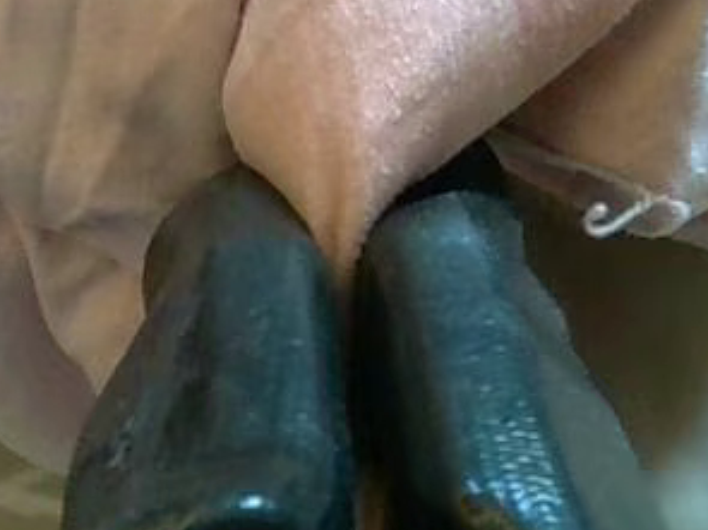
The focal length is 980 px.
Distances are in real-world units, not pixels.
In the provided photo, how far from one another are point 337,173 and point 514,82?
1.7cm

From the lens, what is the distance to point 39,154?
99mm

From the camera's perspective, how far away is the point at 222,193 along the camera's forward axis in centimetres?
8.0

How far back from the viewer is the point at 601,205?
0.11 meters

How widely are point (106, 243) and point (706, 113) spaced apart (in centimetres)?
6.5

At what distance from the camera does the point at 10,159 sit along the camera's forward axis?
0.328ft

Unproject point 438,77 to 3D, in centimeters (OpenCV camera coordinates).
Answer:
(0.6, -1.5, 7.6)

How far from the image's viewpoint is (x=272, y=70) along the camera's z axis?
0.08 m

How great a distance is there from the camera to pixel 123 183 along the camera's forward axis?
0.10 meters

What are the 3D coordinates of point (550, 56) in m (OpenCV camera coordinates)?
(0.016, -0.017, 0.080)

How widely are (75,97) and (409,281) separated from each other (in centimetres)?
4.5

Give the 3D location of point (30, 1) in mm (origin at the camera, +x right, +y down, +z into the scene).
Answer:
(-32, -26, 93)

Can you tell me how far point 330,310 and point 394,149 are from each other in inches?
0.59

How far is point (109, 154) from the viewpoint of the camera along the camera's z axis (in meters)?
0.10

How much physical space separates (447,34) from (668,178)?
3.8cm

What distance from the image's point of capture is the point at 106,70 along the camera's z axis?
9.1 centimetres

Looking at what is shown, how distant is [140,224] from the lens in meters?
0.10
